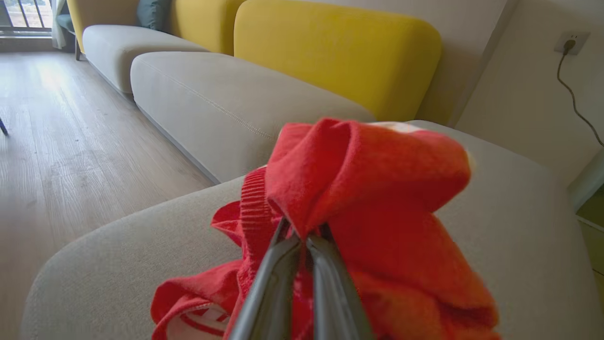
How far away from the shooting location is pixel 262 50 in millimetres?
1161

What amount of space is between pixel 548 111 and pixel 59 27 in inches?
141.87

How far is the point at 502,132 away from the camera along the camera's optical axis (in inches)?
39.24

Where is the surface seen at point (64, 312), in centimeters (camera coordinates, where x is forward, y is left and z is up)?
(17.6, 19.0, -11.5)

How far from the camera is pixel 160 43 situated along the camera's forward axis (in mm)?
1220

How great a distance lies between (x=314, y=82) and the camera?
0.985 m

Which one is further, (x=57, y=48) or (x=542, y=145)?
(x=57, y=48)

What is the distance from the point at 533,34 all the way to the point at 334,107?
0.894 meters

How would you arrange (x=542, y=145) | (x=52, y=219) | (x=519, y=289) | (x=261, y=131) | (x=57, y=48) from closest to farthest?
(x=519, y=289), (x=261, y=131), (x=52, y=219), (x=542, y=145), (x=57, y=48)

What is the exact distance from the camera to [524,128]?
0.947m

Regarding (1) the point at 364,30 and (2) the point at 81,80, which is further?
(2) the point at 81,80

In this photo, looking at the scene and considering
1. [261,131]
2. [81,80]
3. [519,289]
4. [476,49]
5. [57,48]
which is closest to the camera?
[519,289]

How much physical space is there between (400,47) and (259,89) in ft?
1.542

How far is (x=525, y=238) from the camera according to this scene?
1.044 ft

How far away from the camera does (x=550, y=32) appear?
0.821 meters

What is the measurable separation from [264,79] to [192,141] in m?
0.322

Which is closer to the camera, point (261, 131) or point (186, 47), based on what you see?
point (261, 131)

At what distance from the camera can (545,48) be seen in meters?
0.844

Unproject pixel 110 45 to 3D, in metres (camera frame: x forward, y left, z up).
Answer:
(1.190, 1.011, 0.654)

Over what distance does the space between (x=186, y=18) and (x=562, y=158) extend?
216.9 cm

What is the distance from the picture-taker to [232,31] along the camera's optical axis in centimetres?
135.7

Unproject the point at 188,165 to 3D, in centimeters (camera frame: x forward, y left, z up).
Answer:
(92.7, 45.4, 1.4)

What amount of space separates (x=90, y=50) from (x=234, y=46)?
3.509 feet
